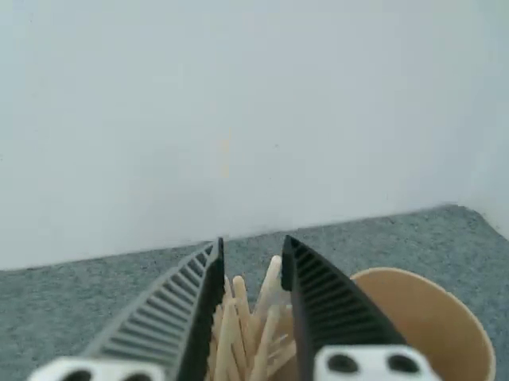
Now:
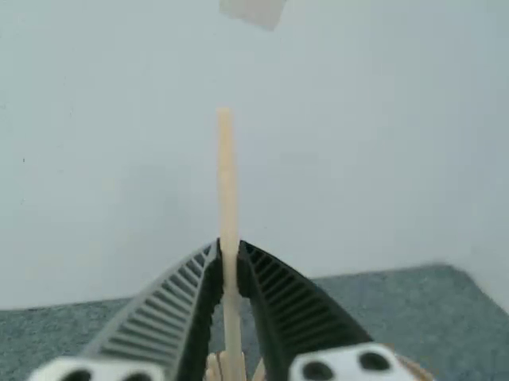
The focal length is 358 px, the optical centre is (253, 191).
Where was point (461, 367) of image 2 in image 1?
[477, 303]
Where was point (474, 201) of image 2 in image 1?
[486, 136]
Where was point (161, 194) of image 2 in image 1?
[152, 138]
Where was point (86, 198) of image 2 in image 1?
[72, 145]
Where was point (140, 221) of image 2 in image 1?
[133, 169]
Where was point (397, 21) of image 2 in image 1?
out of view
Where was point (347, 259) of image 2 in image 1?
[355, 203]
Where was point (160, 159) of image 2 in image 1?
[147, 98]
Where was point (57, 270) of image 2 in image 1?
[51, 225]
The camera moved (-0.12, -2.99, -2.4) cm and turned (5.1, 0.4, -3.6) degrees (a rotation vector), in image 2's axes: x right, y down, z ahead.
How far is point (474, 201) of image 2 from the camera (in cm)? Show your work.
In image 1: (486, 136)
Lens distortion: small
Without the rotation = (486, 136) rotated by (-5.1, -0.4, 3.6) degrees = (483, 183)
Disparity in y = 183 - 201 = -18 px
Pixels from centre = 183 - 191 = -8 px
Depth = (focal length · move down - pixels from centre · move ahead) / disparity = (358 · (-2.99) - (-8) · (-2.4)) / (-18) = (-1070.42 - 19.2) / (-18) = -1089.62 / (-18) = 60.5 cm
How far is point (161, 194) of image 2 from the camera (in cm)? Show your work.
In image 1: (152, 138)
Lens distortion: small
Without the rotation = (152, 138) rotated by (-5.1, -0.4, 3.6) degrees = (153, 164)
Disparity in y = 164 - 194 = -30 px
Pixels from centre = 164 - 191 = -27 px
Depth = (focal length · move down - pixels from centre · move ahead) / disparity = (358 · (-2.99) - (-27) · (-2.4)) / (-30) = (-1070.42 - 64.8) / (-30) = -1135.22 / (-30) = 37.8 cm
